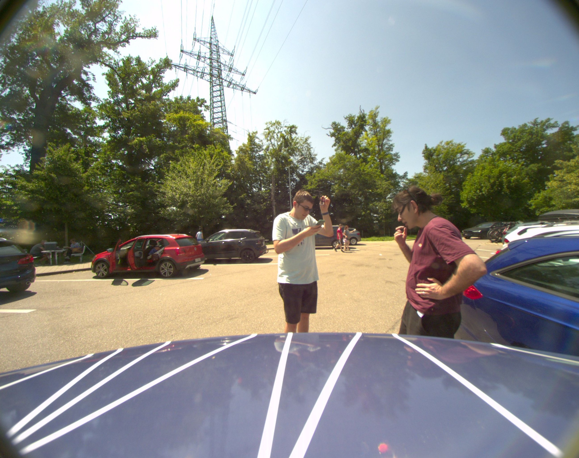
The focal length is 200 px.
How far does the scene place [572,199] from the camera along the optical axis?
46.3 ft

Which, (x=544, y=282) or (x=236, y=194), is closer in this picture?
(x=544, y=282)

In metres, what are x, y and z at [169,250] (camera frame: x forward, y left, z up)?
(6.93, 4.14, -0.64)

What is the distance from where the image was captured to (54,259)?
10956 millimetres

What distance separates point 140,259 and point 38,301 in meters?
2.35

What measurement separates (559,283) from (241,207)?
24.4 m

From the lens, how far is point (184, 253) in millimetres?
7035

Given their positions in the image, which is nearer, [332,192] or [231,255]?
[231,255]

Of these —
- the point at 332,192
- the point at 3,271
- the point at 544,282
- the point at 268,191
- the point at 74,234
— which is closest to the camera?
the point at 544,282

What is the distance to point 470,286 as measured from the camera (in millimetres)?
1243

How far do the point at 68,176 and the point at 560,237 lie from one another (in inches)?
791

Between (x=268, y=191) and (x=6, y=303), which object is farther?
(x=268, y=191)

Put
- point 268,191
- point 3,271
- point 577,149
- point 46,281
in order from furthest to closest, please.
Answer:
point 268,191
point 577,149
point 46,281
point 3,271

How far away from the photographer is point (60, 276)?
8.09 meters

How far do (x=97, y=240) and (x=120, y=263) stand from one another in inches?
624

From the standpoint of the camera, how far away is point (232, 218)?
71.6 ft

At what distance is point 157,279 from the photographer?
287 inches

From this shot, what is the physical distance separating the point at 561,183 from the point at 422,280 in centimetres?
2355

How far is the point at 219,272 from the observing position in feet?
26.8

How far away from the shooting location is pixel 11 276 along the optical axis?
5.15 meters

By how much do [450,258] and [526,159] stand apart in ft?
232

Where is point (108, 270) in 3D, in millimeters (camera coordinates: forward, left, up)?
(6971, 6248, -1333)

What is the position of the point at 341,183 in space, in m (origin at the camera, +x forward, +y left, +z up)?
(28.81, -7.23, 6.76)
